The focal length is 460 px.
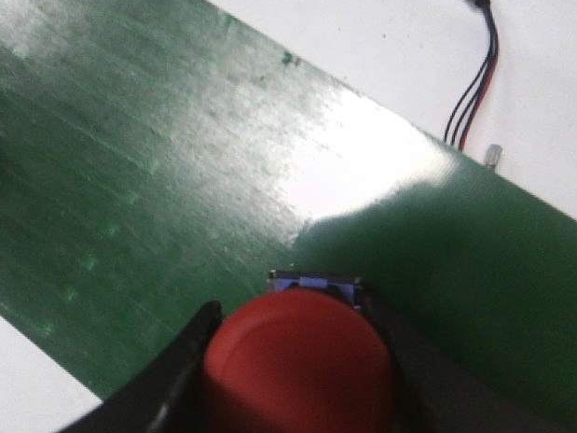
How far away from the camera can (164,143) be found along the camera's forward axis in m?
0.177

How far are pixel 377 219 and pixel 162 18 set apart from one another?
11.4cm

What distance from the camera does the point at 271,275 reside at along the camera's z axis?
116 millimetres

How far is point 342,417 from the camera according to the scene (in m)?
0.077

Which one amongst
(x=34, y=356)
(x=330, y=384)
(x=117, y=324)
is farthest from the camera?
(x=34, y=356)

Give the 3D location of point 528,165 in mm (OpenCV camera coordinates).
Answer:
(115, -24, 221)

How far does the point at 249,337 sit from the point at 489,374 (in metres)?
0.106

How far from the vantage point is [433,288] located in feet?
0.517

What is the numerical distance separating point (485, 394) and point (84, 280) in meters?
0.151

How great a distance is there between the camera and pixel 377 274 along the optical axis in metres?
0.161

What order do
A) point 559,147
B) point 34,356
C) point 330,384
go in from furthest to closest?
point 34,356 > point 559,147 > point 330,384

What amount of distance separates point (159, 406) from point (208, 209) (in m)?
0.106

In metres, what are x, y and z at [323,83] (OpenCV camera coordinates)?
(0.013, -0.049, 0.168)

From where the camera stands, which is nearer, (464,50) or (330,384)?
(330,384)

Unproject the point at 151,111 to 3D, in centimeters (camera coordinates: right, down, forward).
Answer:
(-5.3, -4.1, 17.8)

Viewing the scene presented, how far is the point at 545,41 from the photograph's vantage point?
0.224 metres

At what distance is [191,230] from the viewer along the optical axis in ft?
0.566

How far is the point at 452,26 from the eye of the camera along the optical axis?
0.756 feet

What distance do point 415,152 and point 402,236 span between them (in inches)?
1.17

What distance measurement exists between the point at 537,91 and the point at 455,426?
0.208 meters

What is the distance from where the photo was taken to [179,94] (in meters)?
0.177

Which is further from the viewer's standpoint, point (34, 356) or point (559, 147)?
point (34, 356)

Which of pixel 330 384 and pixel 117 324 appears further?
pixel 117 324
